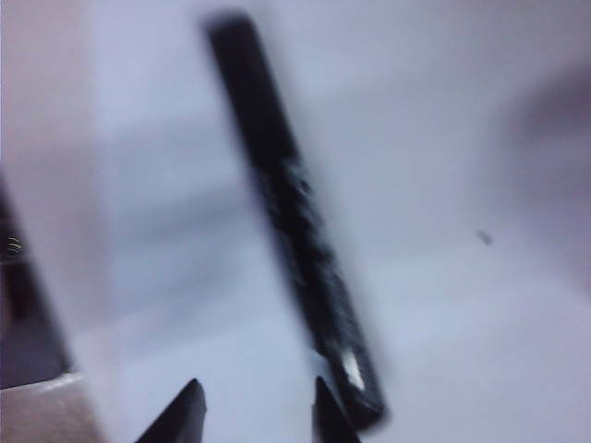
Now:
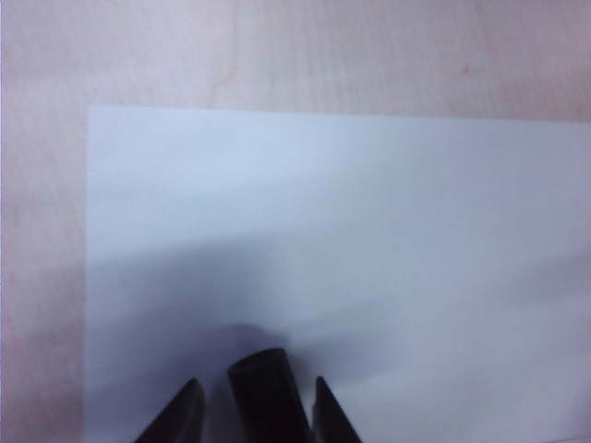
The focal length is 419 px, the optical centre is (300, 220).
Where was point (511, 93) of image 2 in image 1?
out of view
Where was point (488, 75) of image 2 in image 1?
out of view
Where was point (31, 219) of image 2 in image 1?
out of view
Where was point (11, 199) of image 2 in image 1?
out of view
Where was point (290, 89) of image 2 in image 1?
out of view
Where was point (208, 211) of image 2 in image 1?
out of view
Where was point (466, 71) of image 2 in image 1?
out of view
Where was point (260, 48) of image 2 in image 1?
out of view
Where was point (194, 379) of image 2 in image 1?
on the gripper
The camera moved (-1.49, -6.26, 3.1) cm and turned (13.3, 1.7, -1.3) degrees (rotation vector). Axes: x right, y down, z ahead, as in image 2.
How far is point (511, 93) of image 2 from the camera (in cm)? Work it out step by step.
Same point in image 1: out of view, so can't triangulate
Estimated depth ≈ 13.7 cm
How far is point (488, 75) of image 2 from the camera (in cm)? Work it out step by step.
Same point in image 1: out of view, so can't triangulate
Estimated depth ≈ 13.6 cm
